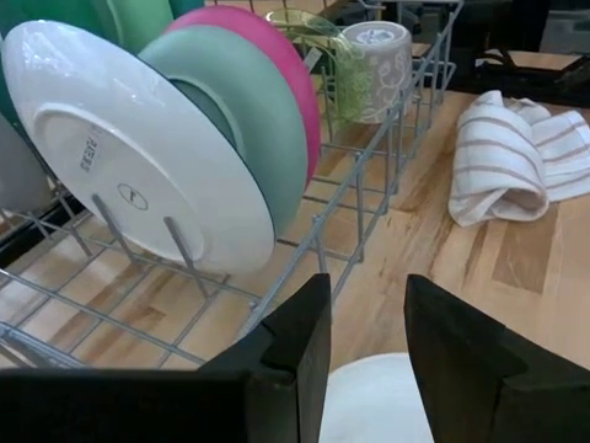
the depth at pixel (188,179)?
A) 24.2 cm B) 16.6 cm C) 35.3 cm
A

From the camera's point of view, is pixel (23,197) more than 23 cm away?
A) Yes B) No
A

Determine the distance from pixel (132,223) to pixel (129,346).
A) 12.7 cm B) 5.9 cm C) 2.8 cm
A

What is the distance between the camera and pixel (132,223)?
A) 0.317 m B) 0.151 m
A

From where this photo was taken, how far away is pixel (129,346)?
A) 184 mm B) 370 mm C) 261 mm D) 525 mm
B

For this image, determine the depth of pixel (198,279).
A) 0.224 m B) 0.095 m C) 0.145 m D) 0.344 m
D

